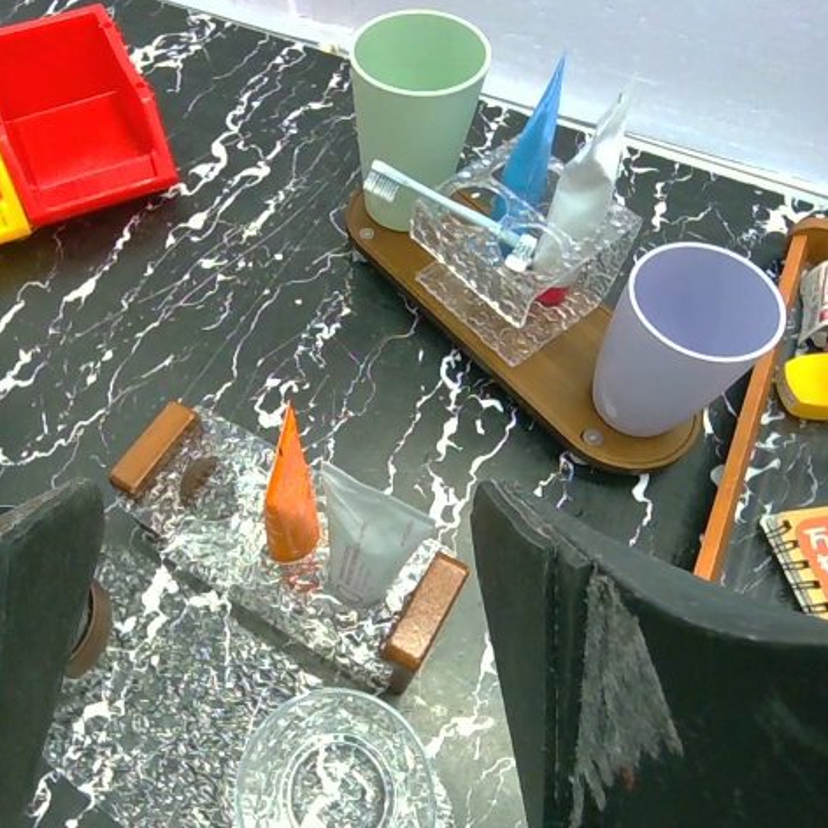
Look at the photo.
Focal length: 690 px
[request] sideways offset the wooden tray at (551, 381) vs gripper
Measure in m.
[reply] right: 0.161m
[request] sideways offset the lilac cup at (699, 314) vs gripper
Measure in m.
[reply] right: 0.224m
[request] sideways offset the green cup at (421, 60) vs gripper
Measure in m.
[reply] right: 0.080m
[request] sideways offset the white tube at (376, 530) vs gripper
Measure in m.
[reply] right: 0.030m
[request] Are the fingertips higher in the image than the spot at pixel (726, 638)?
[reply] yes
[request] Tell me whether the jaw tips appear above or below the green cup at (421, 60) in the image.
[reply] below
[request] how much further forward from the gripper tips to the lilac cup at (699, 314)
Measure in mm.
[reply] 204mm
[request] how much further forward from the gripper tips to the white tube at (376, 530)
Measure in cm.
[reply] 5.9cm
